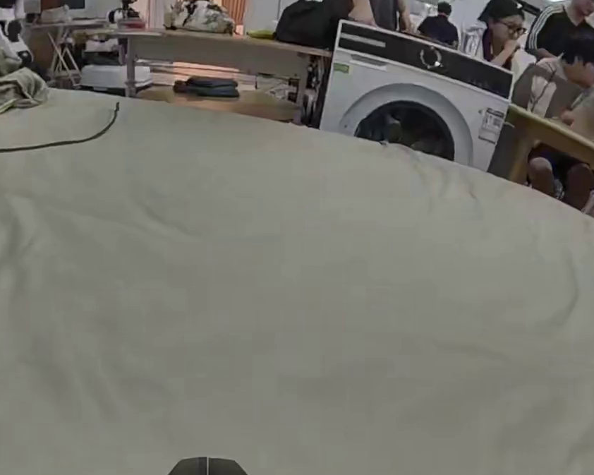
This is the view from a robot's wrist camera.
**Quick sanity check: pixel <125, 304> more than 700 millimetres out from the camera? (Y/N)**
N

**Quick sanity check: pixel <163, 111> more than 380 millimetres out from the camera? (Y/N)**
Y

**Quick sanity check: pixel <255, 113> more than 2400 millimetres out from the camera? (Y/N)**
N

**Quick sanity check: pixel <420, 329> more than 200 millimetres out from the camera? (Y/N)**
Y

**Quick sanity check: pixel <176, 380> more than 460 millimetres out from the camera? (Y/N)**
N

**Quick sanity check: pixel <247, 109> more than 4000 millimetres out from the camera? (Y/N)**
N

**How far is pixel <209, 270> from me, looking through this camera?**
327 millimetres

